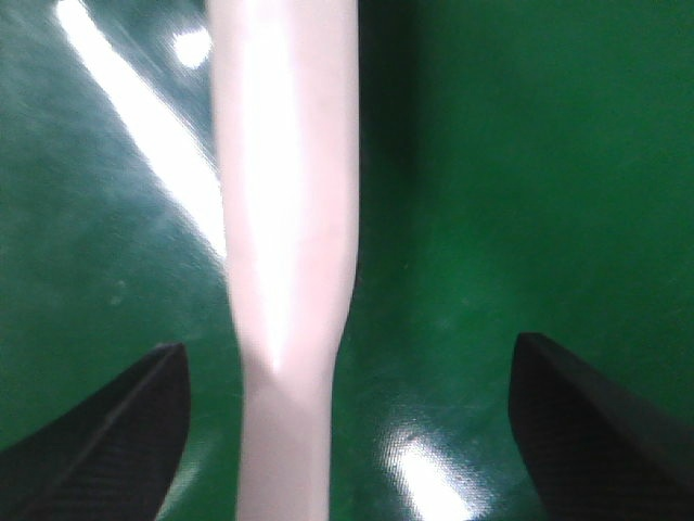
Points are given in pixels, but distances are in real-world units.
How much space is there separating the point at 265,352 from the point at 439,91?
0.376ft

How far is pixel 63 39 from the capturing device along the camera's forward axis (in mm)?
204

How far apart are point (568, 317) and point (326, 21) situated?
0.444ft

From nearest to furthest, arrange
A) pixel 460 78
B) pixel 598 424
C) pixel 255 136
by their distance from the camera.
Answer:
pixel 598 424, pixel 255 136, pixel 460 78

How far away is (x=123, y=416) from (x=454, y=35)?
168 mm

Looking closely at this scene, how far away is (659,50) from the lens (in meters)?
0.19

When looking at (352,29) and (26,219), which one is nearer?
(352,29)

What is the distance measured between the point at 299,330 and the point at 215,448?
9.9 cm

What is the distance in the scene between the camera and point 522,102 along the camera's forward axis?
7.69 inches

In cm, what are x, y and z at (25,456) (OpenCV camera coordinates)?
(-4.4, 2.8, 7.3)

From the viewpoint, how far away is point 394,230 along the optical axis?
20.1 centimetres

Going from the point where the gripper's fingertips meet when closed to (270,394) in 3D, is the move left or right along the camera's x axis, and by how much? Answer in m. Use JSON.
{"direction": "left", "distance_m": 0.021}

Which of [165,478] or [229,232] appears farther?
[229,232]

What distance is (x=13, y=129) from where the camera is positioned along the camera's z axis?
209 millimetres

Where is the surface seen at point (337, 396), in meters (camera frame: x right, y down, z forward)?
(-0.005, 0.058, 0.207)

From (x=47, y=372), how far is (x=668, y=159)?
246mm

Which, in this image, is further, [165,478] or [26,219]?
[26,219]

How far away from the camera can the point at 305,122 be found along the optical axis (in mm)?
137

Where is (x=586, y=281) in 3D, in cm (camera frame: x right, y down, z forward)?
(8.6, 1.3, 19.8)

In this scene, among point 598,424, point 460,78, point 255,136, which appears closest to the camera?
point 598,424

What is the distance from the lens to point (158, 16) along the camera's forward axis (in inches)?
7.88

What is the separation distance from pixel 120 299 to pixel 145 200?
1.57 inches

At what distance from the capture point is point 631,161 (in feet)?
0.64

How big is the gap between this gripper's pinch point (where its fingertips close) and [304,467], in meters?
0.04

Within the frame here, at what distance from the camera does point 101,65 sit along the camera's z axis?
204 mm

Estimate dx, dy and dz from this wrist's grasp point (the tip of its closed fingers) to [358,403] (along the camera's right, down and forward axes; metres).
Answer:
(0.003, 0.031, 0.087)

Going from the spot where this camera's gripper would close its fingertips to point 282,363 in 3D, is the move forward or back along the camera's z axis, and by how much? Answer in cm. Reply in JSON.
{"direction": "forward", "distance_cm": 2.1}
